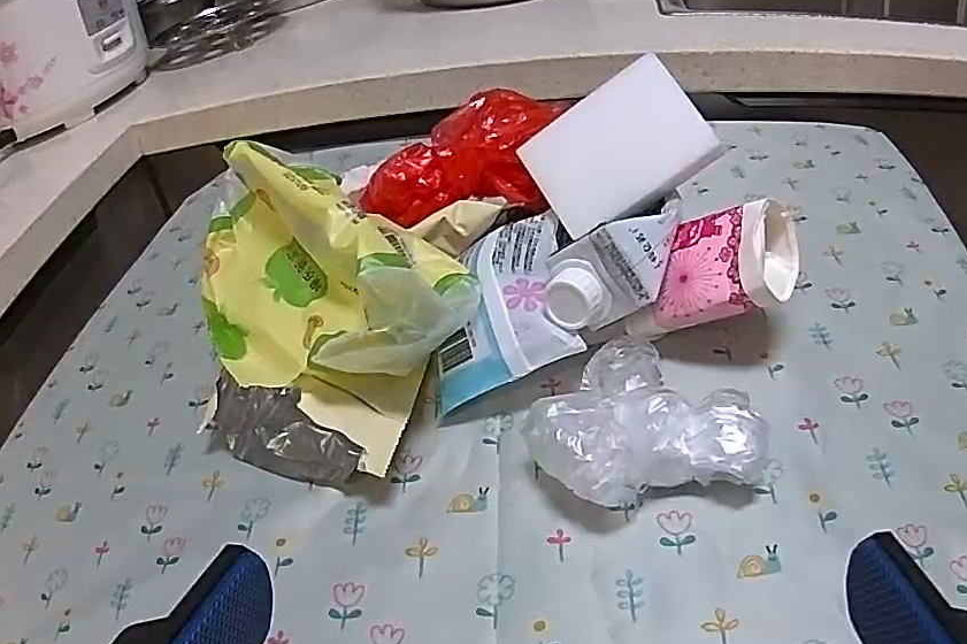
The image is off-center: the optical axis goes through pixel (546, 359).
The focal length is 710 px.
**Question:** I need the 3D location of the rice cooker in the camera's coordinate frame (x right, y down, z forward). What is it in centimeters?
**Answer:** [-56.1, -33.1, 58.8]

